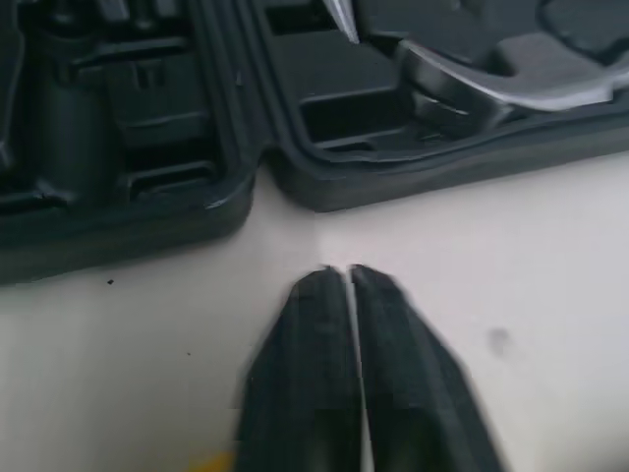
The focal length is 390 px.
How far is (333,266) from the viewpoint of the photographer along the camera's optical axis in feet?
0.39

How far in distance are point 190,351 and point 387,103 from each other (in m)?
0.10

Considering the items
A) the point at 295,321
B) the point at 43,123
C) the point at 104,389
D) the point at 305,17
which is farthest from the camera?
the point at 305,17

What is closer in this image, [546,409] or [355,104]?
[546,409]

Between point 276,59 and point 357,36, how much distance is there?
0.03 meters

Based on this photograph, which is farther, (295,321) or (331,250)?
(331,250)

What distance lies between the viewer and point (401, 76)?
5.44 inches

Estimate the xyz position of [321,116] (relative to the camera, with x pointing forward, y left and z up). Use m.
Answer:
(0.133, -0.002, 0.042)

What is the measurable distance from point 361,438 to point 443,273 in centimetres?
7.5

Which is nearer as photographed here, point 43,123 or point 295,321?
point 295,321

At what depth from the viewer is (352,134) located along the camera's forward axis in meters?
0.14

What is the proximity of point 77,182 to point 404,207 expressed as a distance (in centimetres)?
10.4

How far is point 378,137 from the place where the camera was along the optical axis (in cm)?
13.7

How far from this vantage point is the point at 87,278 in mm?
111

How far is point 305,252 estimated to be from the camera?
0.12 meters

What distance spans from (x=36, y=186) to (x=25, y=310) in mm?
35

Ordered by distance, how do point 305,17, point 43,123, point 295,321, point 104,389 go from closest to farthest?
point 295,321 → point 104,389 → point 43,123 → point 305,17

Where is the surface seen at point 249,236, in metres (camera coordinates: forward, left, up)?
(0.122, 0.021, 0.000)

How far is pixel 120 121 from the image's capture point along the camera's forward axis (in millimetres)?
120

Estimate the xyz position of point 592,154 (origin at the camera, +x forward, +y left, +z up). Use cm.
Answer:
(14.7, -10.8, 3.2)

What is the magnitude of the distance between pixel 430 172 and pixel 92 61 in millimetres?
124

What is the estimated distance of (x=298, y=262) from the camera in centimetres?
12.0

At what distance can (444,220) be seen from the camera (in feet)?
0.43
